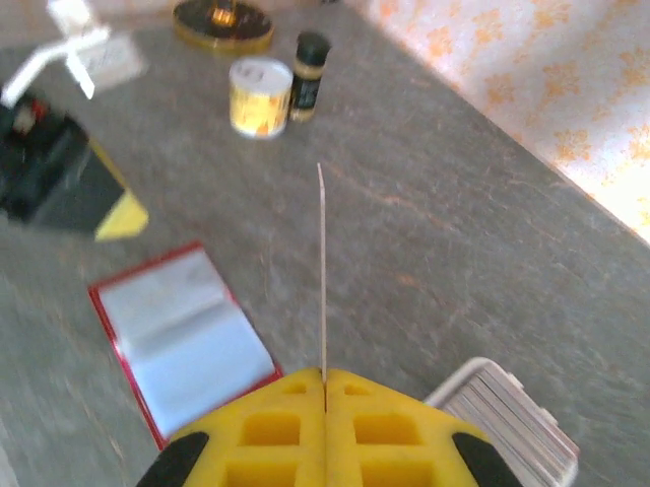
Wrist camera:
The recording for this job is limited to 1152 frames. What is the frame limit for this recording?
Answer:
The recording is limited to 1152 frames.
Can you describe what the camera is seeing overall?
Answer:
A yellow gripper holds a thin, upright strip over a dark grey, stone-look surface. Around it are a flat red-edged item with a pale face, a ribbed light-colored tray-like object, a small yellow can and a dark-capped jar. A wall or covering with an orange floral pattern is at the upper right.
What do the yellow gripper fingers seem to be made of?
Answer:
Molded plastic or rubber
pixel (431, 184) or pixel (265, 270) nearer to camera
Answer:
pixel (265, 270)
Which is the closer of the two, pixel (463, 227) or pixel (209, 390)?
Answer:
pixel (209, 390)
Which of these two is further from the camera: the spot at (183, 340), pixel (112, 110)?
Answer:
pixel (112, 110)
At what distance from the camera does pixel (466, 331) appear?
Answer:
39.6 cm
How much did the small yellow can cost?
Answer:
Can't tell from the photo
